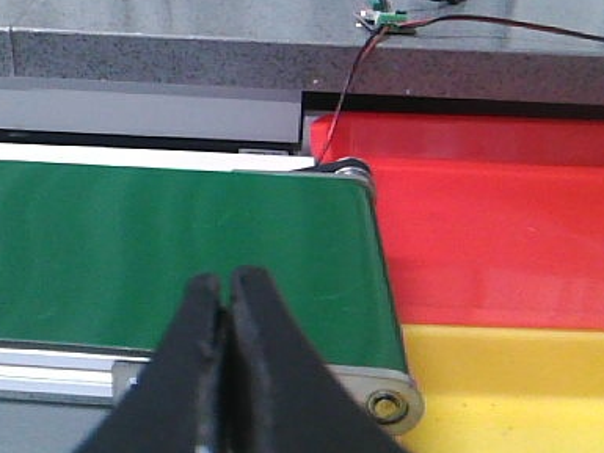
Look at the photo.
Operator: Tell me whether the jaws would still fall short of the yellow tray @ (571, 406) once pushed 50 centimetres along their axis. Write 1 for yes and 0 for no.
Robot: 0
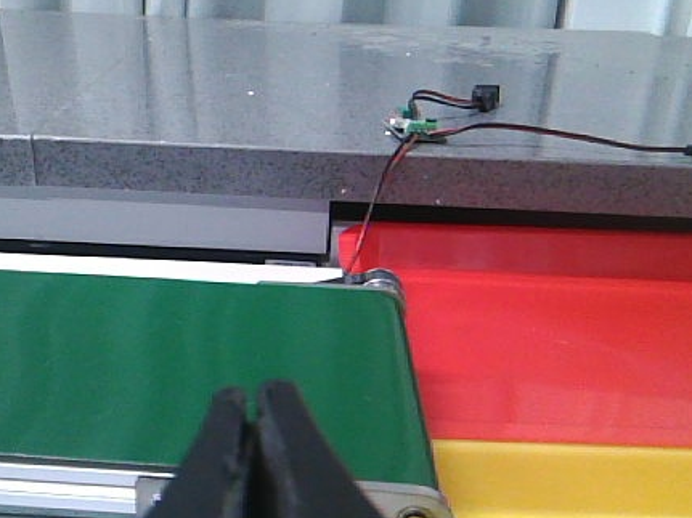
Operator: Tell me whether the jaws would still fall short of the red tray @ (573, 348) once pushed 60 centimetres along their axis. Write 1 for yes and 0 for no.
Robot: 0
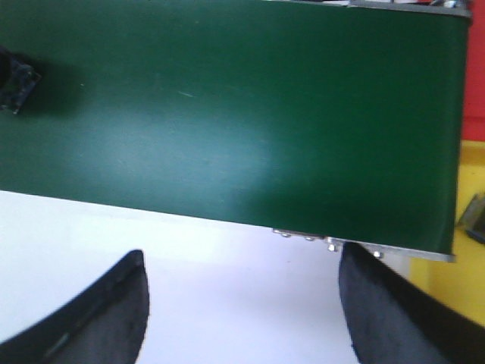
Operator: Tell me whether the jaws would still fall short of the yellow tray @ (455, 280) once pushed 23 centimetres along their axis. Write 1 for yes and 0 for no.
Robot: 0
